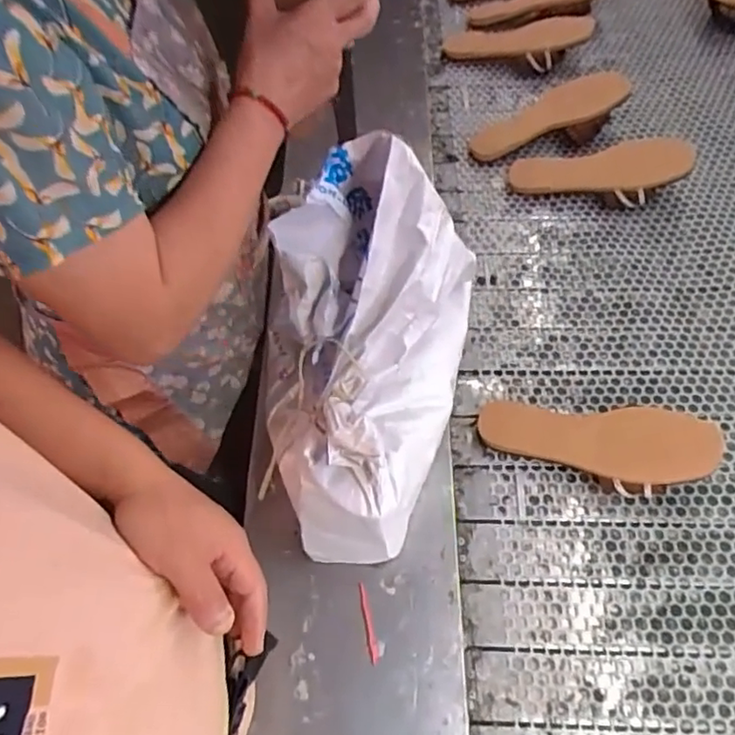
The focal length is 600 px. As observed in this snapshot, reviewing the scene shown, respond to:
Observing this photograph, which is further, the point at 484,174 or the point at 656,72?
the point at 656,72

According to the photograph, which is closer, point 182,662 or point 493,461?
point 182,662

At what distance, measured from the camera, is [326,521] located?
0.599 metres

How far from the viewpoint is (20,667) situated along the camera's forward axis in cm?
26.6

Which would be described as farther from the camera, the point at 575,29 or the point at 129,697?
the point at 575,29

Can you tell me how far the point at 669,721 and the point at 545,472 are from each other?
0.266 meters

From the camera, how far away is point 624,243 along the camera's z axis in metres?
0.871

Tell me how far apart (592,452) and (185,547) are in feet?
1.550

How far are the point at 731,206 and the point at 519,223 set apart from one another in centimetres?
31.3

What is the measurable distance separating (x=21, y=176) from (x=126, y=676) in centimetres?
29.2

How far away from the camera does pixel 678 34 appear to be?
1113mm

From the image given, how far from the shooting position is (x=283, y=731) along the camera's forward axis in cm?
57.9

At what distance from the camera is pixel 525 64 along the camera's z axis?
106.9 centimetres

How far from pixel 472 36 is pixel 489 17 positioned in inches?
2.95

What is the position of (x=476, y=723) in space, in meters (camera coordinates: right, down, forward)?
(0.107, 0.351, 0.589)

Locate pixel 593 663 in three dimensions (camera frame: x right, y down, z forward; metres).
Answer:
(0.229, 0.301, 0.607)

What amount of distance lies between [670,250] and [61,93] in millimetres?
805

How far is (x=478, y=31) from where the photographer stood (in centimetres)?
116.8

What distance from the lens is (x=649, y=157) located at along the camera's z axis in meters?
0.871

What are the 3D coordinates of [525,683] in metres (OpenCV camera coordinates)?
(0.159, 0.319, 0.602)

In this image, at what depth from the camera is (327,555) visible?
0.633 meters

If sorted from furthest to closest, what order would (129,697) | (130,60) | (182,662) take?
(130,60) → (182,662) → (129,697)

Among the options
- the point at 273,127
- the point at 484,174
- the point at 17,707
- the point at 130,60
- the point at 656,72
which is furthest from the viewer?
the point at 656,72
